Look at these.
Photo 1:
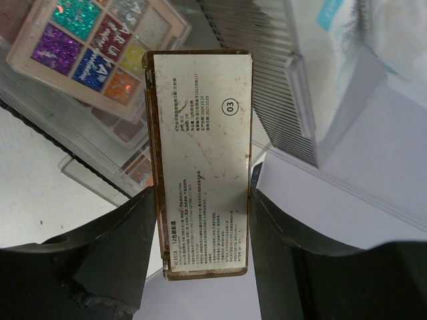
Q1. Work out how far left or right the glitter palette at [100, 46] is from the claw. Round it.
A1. Left 5 cm

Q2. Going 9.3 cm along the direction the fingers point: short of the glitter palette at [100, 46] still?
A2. No

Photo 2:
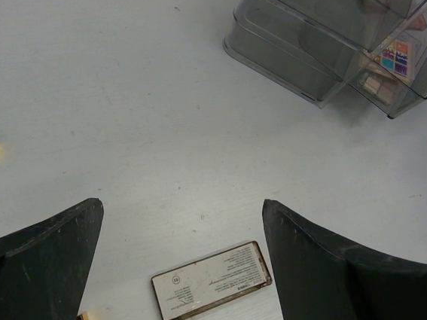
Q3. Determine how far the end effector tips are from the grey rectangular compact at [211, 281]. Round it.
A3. 21 cm

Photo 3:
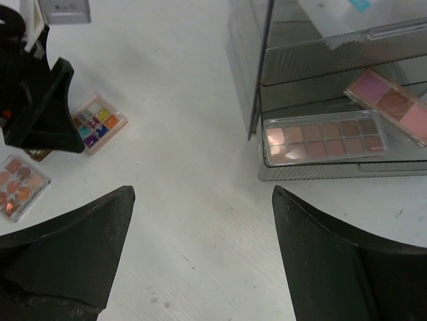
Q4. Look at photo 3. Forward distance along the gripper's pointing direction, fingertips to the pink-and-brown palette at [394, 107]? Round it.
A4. 16 cm

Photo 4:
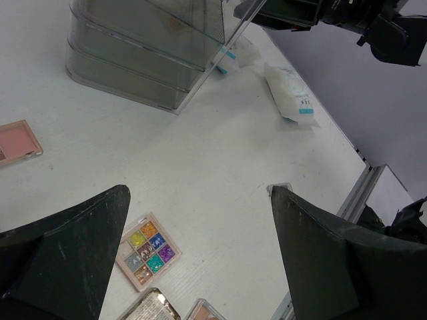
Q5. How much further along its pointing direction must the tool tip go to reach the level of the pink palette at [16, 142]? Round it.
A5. 13 cm

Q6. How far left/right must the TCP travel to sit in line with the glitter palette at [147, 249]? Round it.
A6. Left 7 cm

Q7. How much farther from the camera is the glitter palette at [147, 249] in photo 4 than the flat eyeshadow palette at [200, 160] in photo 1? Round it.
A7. 20 cm

